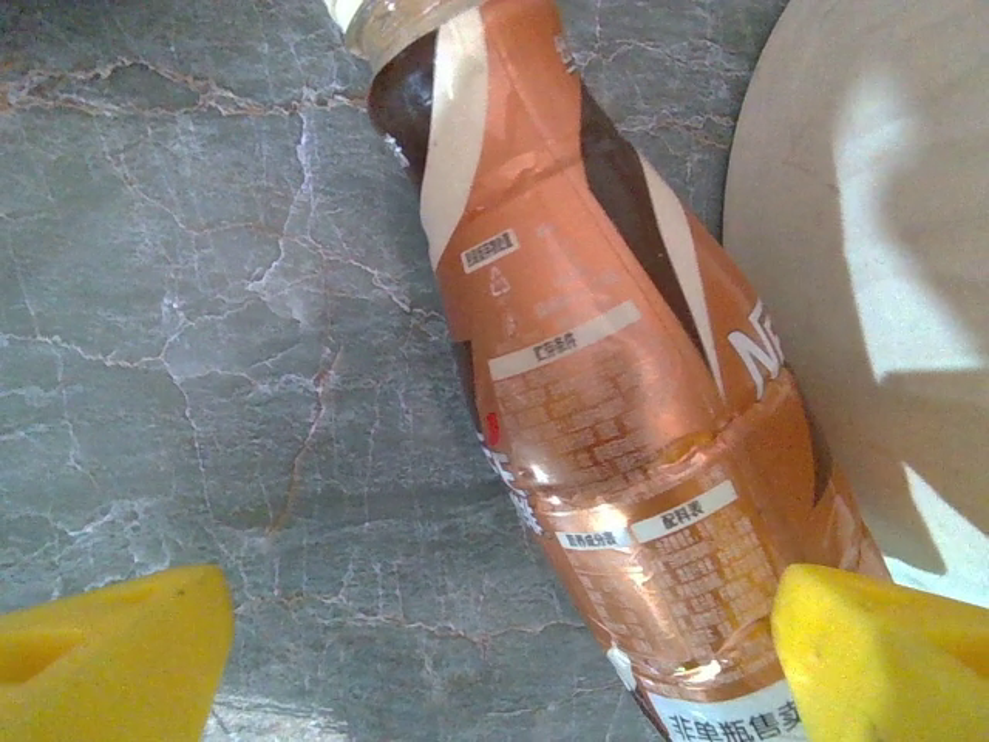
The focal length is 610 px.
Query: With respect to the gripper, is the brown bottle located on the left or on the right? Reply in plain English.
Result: Should be right.
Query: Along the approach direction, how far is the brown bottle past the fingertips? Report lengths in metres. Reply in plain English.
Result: Around 0.009m forward.
